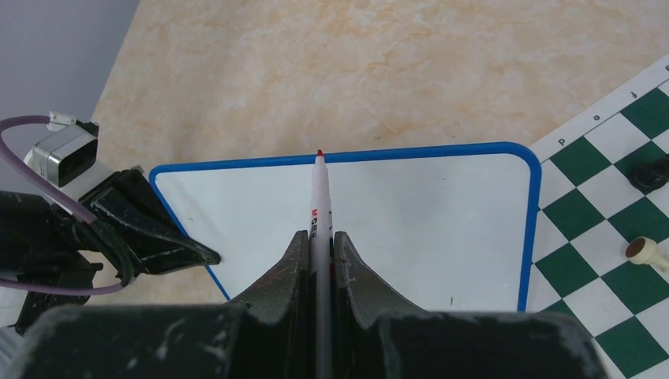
the spot at (638, 105) camera range ... 317 millimeters
depth reading for the spot at (231, 200) ... 277 millimeters
3D dist the spot at (346, 118) to the spot at (478, 159) ... 258 millimeters
the spot at (231, 200) → the spot at (211, 168) length ... 31 millimeters
less depth (the spot at (477, 211) vs the spot at (272, 68)) ... the spot at (477, 211)
the spot at (211, 168) distance to camera ... 262 millimeters
far object the spot at (346, 118) vs the spot at (478, 159) ... the spot at (346, 118)
straight-line distance the spot at (272, 68) to the spot at (477, 211) ... 381 millimeters
